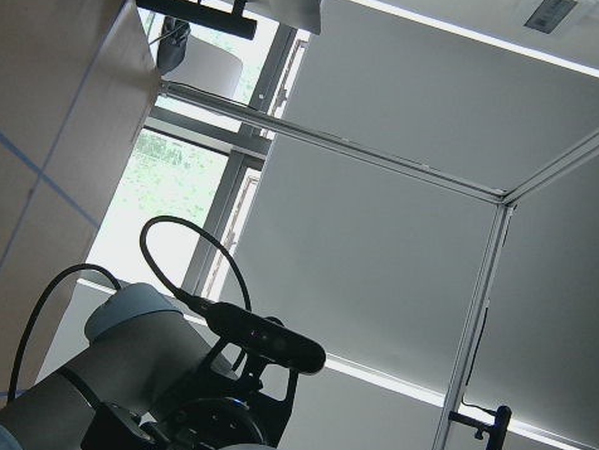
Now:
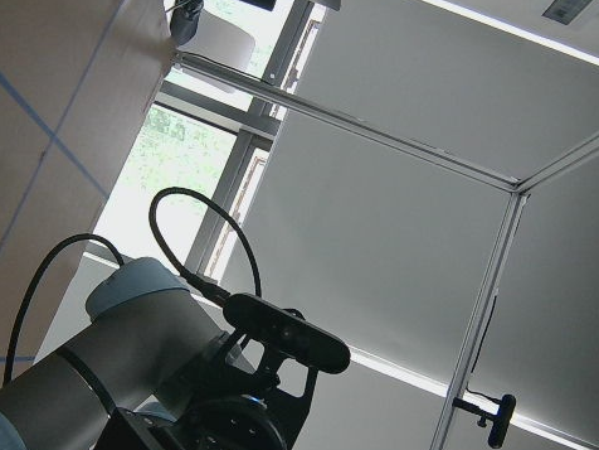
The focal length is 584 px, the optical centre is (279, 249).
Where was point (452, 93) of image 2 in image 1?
[438, 106]
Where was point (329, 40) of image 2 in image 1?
[316, 60]
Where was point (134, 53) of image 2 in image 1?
[118, 86]
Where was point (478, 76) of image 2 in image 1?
[463, 88]
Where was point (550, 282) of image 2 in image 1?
[545, 289]
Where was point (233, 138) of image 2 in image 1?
[225, 158]
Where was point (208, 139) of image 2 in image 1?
[200, 160]
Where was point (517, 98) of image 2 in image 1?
[503, 109]
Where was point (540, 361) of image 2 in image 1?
[538, 368]
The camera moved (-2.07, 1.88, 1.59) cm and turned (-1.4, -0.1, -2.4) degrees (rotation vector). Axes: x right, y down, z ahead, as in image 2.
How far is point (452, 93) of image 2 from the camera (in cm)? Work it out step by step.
Match in image 1: (438, 106)
Lens distortion: small
With the camera's turn undone = (438, 106) rotated by (1.4, 0.1, 2.4) degrees = (446, 98)
Disparity in x = 446 − 452 = -6 px, too small to triangulate
Depth ≈ 275.6 cm
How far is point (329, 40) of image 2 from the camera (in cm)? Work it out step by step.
Match in image 1: (316, 60)
Lens distortion: small
With the camera's turn undone = (316, 60) rotated by (1.4, 0.1, 2.4) degrees = (326, 46)
Disparity in y = 46 − 40 = 6 px, too small to triangulate
Depth ≈ 277.3 cm
